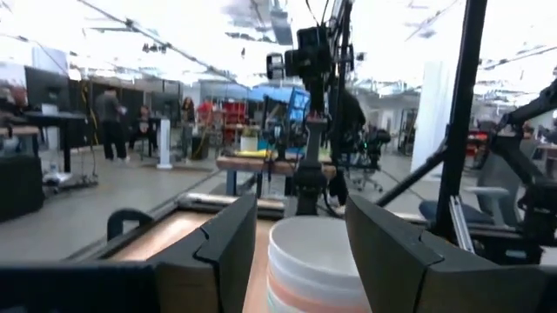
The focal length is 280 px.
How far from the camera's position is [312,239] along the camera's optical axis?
0.384 metres

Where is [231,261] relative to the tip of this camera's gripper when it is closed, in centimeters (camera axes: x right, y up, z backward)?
(-2.3, -0.8, 3.6)

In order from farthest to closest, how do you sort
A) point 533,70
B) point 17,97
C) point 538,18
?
1. point 533,70
2. point 538,18
3. point 17,97

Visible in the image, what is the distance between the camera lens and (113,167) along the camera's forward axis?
203.03 inches

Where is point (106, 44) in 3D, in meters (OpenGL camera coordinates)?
(-3.229, 2.123, -5.183)

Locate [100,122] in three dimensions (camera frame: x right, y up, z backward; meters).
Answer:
(-3.042, 0.622, -4.726)

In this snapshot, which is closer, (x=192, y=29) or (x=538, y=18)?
(x=538, y=18)

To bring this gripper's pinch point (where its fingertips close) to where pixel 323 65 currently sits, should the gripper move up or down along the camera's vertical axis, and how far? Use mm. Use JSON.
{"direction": "up", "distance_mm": 220}

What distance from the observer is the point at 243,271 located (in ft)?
0.283

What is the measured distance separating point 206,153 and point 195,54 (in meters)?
1.917

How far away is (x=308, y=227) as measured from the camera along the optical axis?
388 millimetres

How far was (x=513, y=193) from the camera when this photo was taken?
1.825 m

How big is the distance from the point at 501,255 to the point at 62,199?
413.3 centimetres

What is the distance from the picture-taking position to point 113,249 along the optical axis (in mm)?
538

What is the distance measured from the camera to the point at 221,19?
4.955 meters

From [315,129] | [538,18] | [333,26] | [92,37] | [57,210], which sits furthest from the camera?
[92,37]

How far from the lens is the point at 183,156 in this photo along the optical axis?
17.879 ft

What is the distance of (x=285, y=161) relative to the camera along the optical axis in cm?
184.4

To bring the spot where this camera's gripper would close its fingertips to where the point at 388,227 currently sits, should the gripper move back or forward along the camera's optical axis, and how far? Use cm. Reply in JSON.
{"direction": "back", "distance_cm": 3.4}

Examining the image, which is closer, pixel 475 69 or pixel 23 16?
pixel 475 69

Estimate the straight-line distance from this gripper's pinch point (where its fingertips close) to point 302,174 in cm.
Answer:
64.4

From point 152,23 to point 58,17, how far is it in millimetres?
1445

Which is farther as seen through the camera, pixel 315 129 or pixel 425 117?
pixel 425 117

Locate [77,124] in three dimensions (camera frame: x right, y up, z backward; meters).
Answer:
(-2.876, 0.483, -3.945)

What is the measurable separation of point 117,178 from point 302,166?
4.543 metres

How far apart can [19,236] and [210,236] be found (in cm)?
324.1

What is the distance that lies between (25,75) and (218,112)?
277.5 cm
